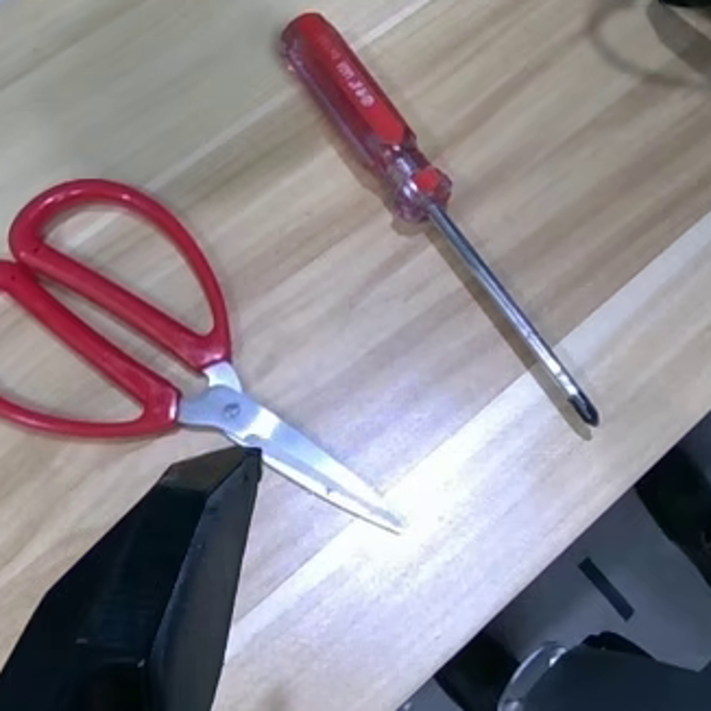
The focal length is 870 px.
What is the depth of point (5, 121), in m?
0.323
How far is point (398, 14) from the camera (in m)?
0.337
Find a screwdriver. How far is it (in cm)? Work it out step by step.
Location: (317, 53)
Opposite edges: (291, 22), (595, 424)
Size in the image = √((595 − 291)² + (424 − 22)²) = 504 px
Actual size ≈ 18.2 cm
Distance from the camera = focal length × actual size ÷ size in the image = 870 × 18.2 ÷ 504 = 31.4 cm
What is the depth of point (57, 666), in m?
0.078
